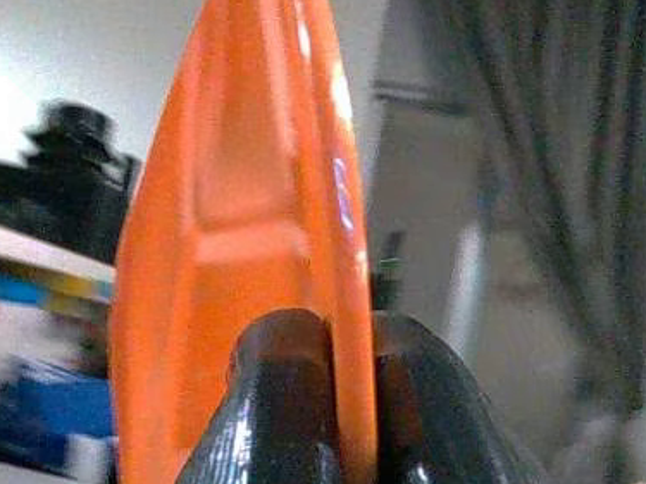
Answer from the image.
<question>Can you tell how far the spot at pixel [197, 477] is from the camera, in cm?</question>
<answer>About 6.2 cm.</answer>
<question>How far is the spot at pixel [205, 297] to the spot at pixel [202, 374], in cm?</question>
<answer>About 1.7 cm.</answer>
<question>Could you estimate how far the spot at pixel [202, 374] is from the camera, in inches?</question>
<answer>About 6.0 in.</answer>
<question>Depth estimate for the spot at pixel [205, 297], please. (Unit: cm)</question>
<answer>About 15.5 cm.</answer>
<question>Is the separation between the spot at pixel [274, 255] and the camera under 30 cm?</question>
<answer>Yes.</answer>
